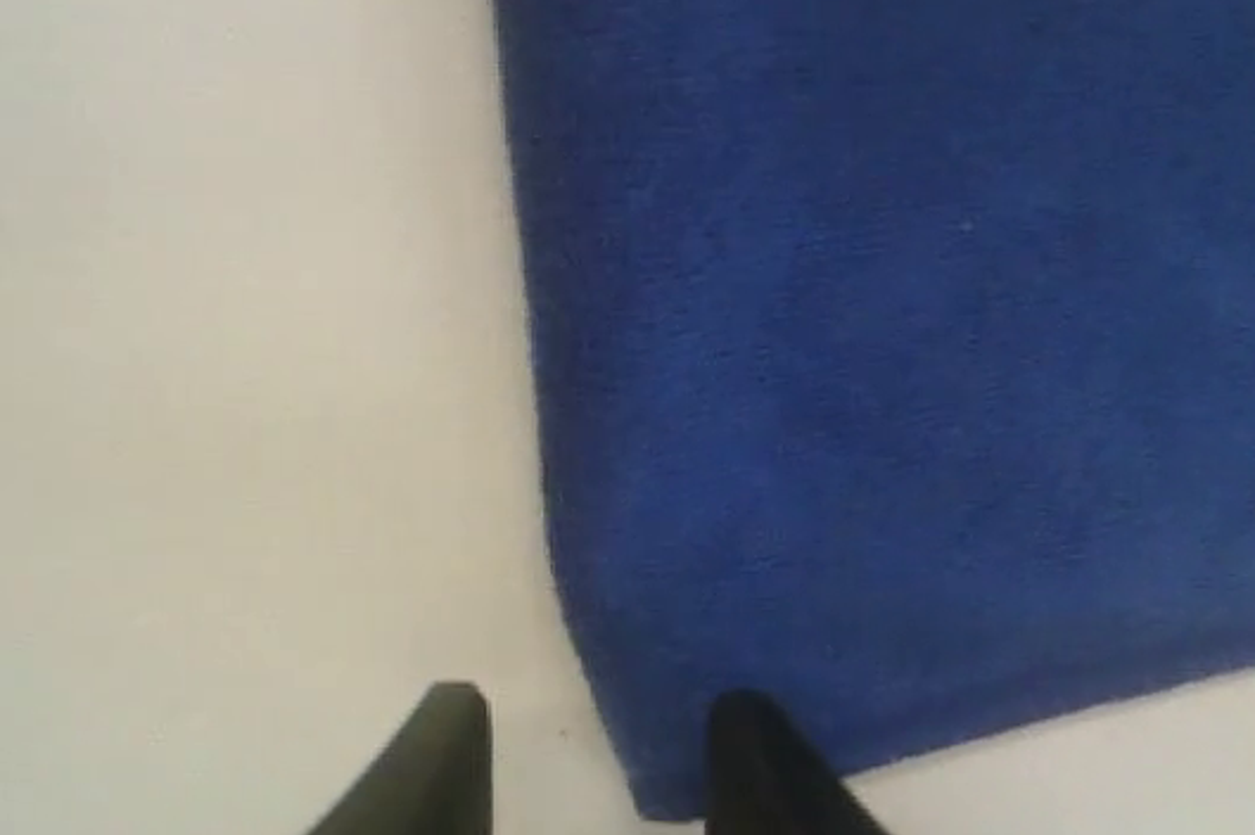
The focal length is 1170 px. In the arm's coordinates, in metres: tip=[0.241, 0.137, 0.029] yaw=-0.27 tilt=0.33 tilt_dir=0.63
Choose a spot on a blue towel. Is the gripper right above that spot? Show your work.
Blue towel: pixel (943, 262)
Spot straight below the gripper: (556, 716)
Gap right in the picture ≈ 0.046 m
Gap up in the picture ≈ 0.055 m
Picture right, in the arm's axes = (cos(yaw), sin(yaw)) = (cos(-0.27), sin(-0.27)) = (0.964, -0.267)
Picture up, in the arm's axes = (-sin(yaw), cos(yaw)) = (0.267, 0.964)
Move = gap right * picture right + gap up * picture up = 0.046 * (0.964, -0.267) + 0.055 * (0.267, 0.964) = (0.059, 0.041) m
Goal = tip + move = (0.241, 0.137) + (0.059, 0.041) = (0.300, 0.178) m
Length of the move = sqrt(0.059^2 + 0.041^2) = 0.072 m
Lined up (within 0.02 m)? 0.072 >= 0.02, so no
